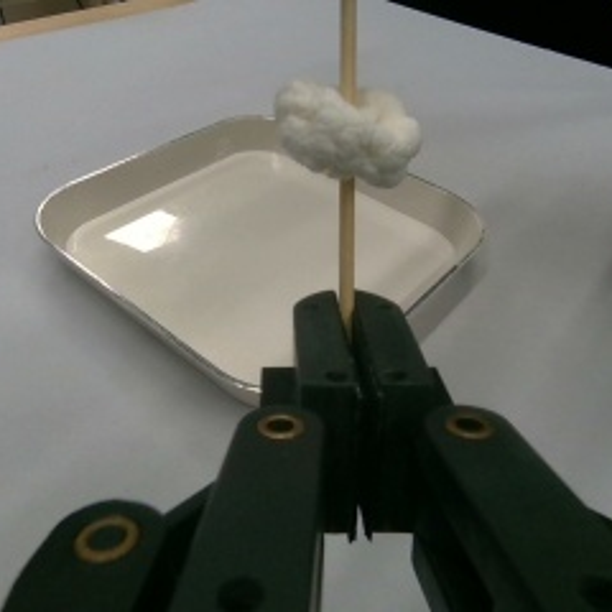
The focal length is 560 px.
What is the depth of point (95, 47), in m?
0.410
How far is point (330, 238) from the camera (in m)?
0.253
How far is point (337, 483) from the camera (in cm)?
7.9
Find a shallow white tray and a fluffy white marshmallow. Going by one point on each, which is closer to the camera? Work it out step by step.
Shallow white tray: pixel (192, 228), depth: about 25.0 cm
Fluffy white marshmallow: pixel (348, 141), depth: about 10.0 cm
Compare the depths: 10.0 < 25.0
Answer: fluffy white marshmallow
